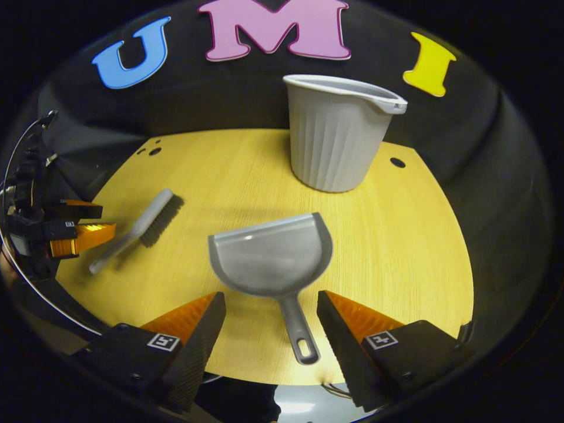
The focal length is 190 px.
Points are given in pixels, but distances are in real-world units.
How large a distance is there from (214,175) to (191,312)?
0.39 m

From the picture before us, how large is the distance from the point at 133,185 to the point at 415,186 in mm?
815

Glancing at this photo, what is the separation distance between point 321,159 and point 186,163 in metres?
0.38

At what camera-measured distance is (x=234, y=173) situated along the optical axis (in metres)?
0.43

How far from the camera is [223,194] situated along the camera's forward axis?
0.40 metres

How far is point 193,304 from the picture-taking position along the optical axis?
119 mm

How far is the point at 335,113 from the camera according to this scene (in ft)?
0.77

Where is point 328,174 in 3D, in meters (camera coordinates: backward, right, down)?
(-0.347, 0.090, -0.081)

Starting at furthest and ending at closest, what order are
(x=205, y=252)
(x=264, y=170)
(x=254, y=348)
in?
(x=264, y=170) → (x=205, y=252) → (x=254, y=348)

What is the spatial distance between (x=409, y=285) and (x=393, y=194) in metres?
0.24

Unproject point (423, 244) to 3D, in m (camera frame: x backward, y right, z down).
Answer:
(-0.314, 0.308, 0.076)

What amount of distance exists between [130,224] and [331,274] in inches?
17.88

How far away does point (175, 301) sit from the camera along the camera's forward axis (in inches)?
9.62

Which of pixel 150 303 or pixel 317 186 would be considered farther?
pixel 317 186

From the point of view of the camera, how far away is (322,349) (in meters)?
0.20

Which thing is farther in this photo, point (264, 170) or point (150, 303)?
point (264, 170)

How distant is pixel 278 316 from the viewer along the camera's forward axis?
0.801 feet

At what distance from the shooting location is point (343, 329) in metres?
0.10

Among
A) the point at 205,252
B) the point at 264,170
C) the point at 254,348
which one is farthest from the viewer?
the point at 264,170

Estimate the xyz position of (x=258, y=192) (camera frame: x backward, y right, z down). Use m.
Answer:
(-0.397, -0.049, -0.046)

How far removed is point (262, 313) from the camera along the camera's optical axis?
0.25 meters

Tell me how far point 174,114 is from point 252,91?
0.964ft

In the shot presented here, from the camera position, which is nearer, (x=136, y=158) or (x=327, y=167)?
(x=327, y=167)
